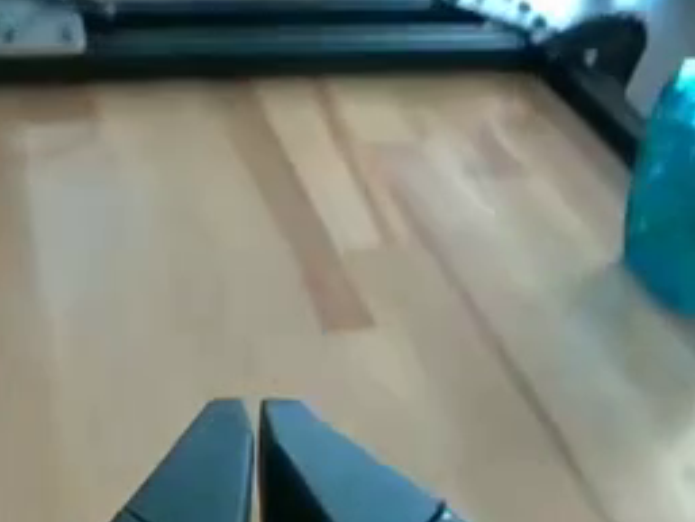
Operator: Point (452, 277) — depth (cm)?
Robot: The distance from the camera to point (452, 277) is 40.7 centimeters.
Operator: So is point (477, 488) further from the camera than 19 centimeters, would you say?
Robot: yes
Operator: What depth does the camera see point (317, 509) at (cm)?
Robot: Point (317, 509) lies at roughly 7.8 centimeters from the camera.
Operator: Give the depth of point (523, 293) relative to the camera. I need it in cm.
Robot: In this image, the depth of point (523, 293) is roughly 40.9 centimeters.
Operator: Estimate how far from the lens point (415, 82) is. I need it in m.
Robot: Measured from the camera, point (415, 82) is 0.541 meters away.
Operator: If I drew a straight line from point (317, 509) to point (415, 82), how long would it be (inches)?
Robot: From point (317, 509) to point (415, 82) it is 19.0 inches.
